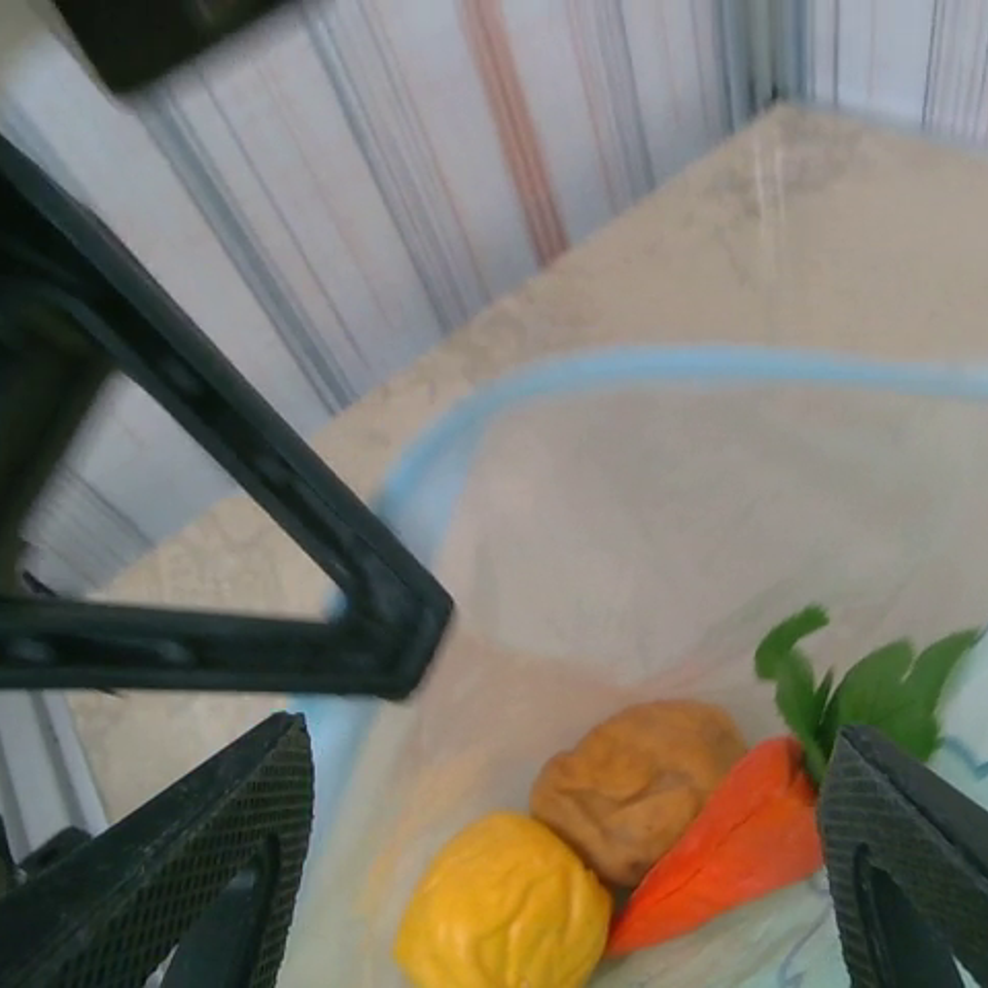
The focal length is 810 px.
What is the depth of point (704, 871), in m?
0.271
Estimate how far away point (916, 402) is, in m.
0.460
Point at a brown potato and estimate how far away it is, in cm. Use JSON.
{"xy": [628, 779], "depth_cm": 30.5}
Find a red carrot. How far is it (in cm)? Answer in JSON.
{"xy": [721, 849], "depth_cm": 26.6}
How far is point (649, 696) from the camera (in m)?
0.389
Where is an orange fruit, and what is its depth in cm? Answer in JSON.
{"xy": [505, 904], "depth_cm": 27.8}
